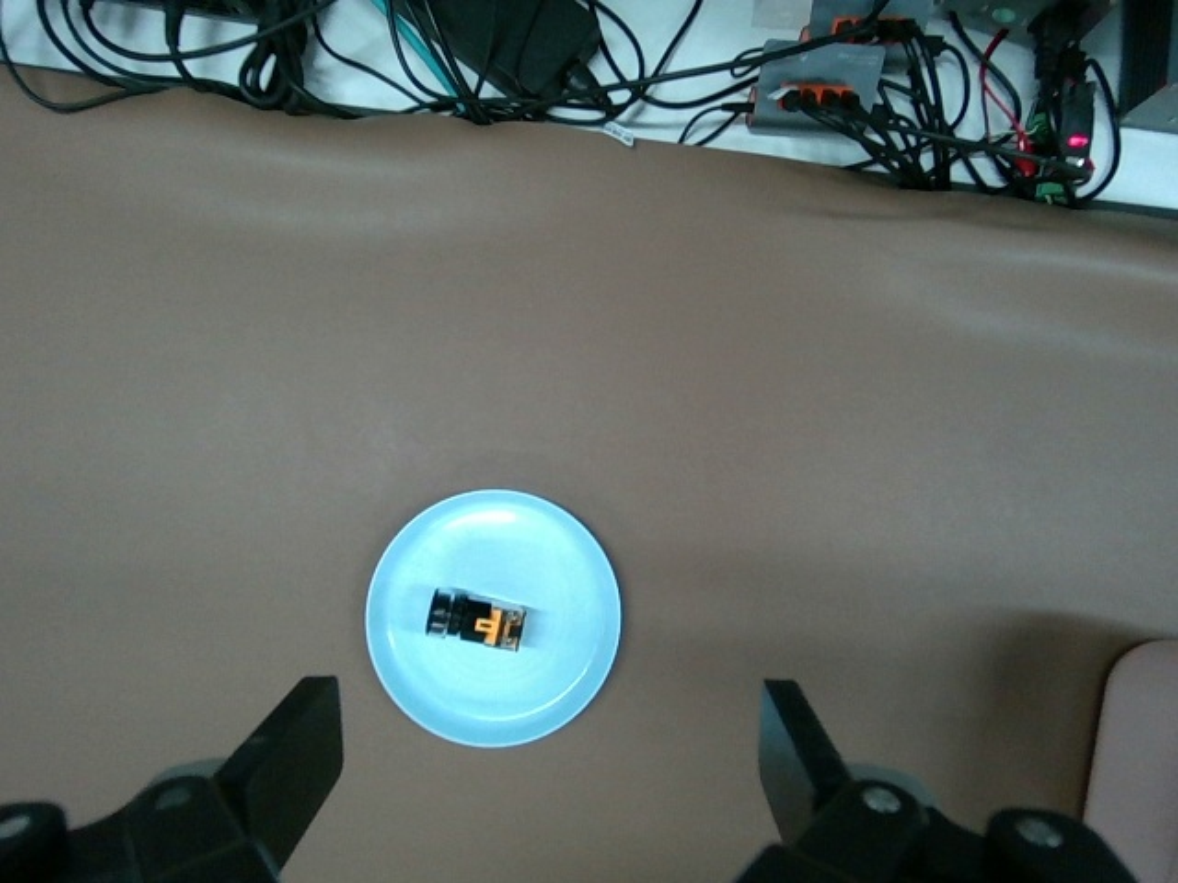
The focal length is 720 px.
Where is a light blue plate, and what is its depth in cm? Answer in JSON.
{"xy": [508, 547], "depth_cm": 53.6}
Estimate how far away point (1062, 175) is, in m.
0.564
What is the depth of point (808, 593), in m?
0.543
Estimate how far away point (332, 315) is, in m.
0.555
